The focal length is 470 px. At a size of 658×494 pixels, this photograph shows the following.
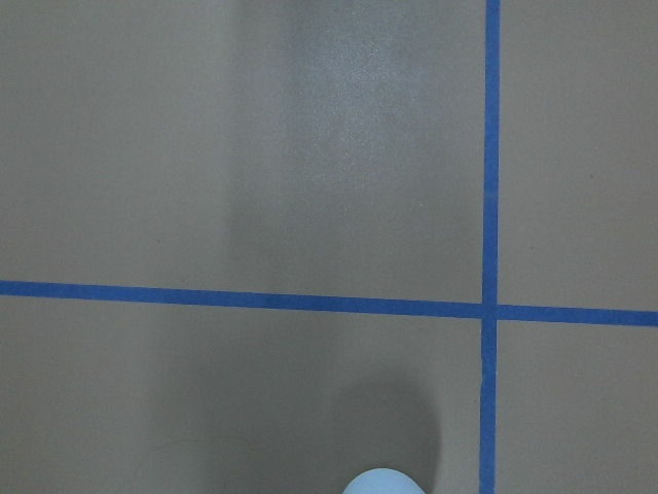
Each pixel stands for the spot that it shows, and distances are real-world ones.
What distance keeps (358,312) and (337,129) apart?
0.419 feet

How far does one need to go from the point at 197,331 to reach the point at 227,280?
39 mm

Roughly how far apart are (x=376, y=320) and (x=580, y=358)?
0.135 m

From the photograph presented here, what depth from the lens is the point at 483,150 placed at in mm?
327

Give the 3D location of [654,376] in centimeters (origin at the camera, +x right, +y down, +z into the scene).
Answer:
(21.2, 8.5, 30.8)

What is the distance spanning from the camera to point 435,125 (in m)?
0.330

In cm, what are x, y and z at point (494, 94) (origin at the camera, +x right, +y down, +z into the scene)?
(11.5, -10.6, 33.2)

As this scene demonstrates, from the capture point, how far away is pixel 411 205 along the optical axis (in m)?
0.324

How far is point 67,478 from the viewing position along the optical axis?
31.0cm

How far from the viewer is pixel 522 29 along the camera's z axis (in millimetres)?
337

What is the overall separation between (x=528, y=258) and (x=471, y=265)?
3.9 centimetres

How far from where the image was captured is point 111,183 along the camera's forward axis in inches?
13.05

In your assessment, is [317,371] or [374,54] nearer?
[317,371]

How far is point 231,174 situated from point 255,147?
2.5cm

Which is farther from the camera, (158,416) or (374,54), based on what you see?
(374,54)

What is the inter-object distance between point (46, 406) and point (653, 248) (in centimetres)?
41.9

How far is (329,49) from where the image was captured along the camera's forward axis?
339 mm

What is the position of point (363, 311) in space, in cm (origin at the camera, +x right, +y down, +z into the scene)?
(2.3, 4.4, 31.7)

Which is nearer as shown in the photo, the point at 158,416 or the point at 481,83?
the point at 158,416

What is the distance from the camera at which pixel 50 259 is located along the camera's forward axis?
1.071 ft

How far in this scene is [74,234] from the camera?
32.8 cm
